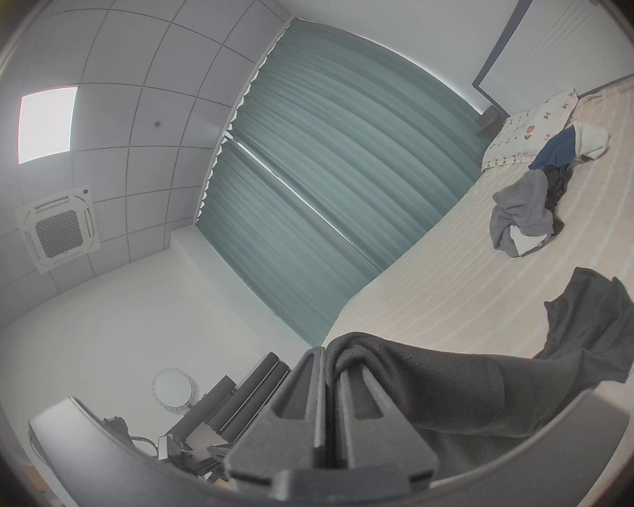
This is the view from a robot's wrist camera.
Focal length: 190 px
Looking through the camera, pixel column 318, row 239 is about 1.98 meters away.
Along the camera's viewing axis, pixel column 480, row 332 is 0.30 meters out.
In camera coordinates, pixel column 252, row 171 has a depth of 2.05 meters.
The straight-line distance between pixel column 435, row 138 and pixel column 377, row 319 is 1.49 meters.
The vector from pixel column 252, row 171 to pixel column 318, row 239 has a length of 1.14 meters.
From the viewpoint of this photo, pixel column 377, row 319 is 0.84 meters away.
